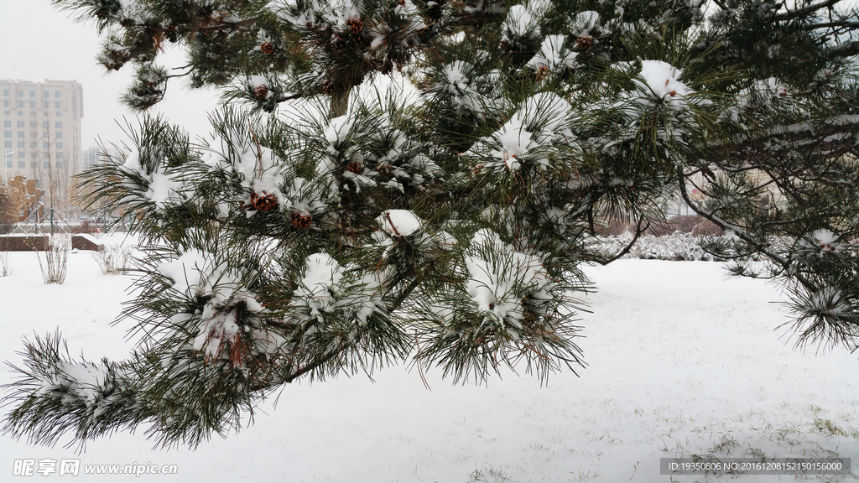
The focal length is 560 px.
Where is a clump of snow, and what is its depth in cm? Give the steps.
Location: (528, 135)
Opposite edges: (480, 163), (570, 109)
Size in pixels = sqrt((570 - 480)**2 + (163 - 109)**2) = 105 px
Actual size ~ 20.0 cm
Distance from the camera = focal length * actual size / size in pixels = 560 * 20.0 / 105 = 106.7 cm
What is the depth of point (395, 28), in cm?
122.7
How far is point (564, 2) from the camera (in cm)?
138.3
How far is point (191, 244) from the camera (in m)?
1.090
